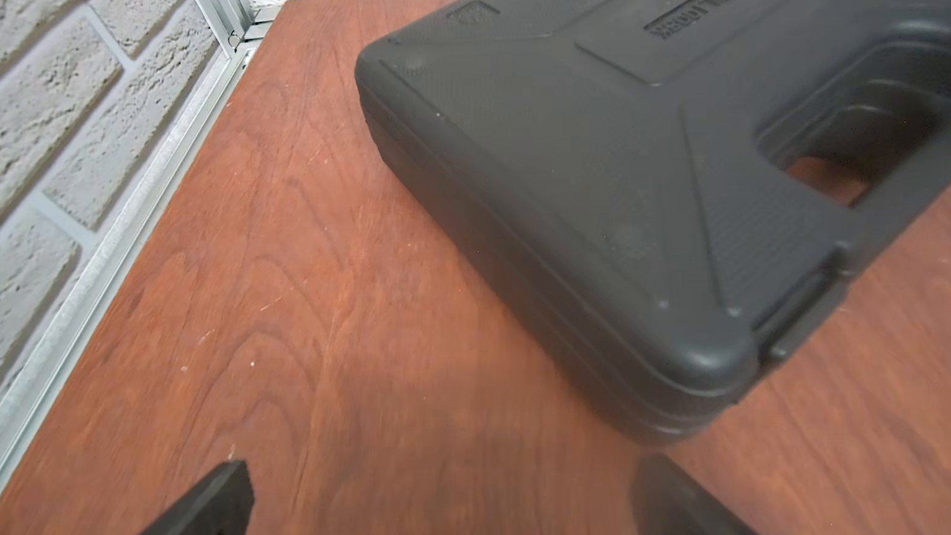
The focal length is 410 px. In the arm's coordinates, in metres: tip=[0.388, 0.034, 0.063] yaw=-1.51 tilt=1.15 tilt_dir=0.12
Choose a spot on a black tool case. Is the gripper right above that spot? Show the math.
Black tool case: pixel (594, 114)
Where the gripper would land: (471, 504)
Offset right in the image ≈ 0.055 m
Offset up in the image ≈ 0.102 m
Image right, in the arm's axes = (cos(yaw), sin(yaw)) = (cos(-1.51), sin(-1.51)) = (0.061, -0.998)
Image up, in the arm's axes = (-sin(yaw), cos(yaw)) = (0.998, 0.061)
Move = offset right × image right + offset up × image up = 0.055 × (0.061, -0.998) + 0.102 × (0.998, 0.061) = (0.105, -0.049) m
Target = tip + move = (0.388, 0.034) + (0.105, -0.049) = (0.493, -0.015) m
Distance to move = √(0.105² + (-0.049)²) = 0.116 m
Lined up (within 0.02 m)? 0.116 ≥ 0.02, so no
